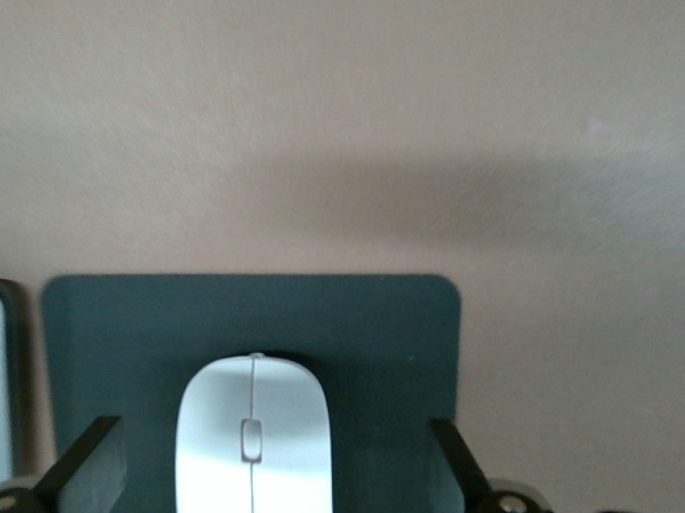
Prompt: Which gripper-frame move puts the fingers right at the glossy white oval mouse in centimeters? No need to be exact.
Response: left by 1 / down by 1 / forward by 2

